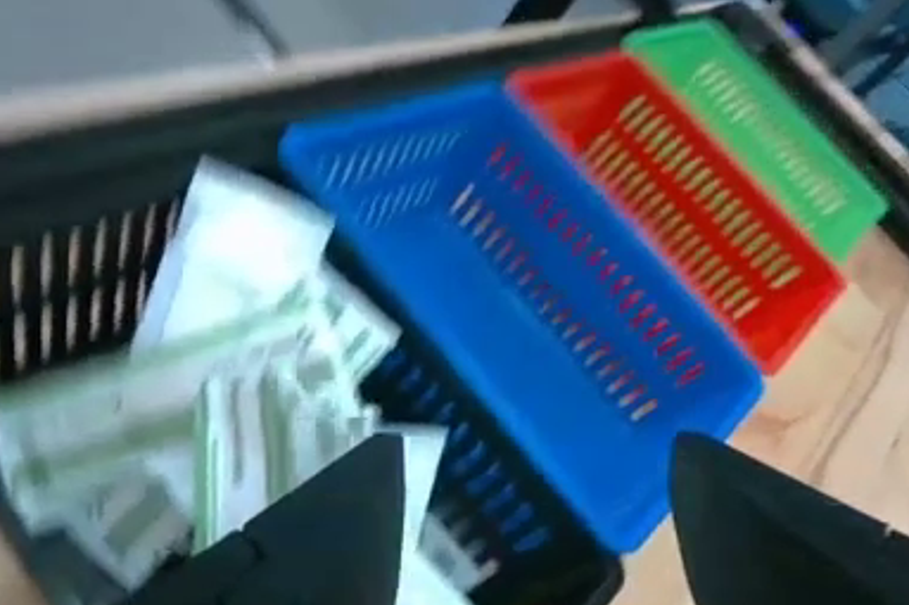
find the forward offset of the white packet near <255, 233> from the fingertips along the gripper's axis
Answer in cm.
10.4 cm

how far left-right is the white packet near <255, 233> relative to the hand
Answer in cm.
left: 6.8 cm

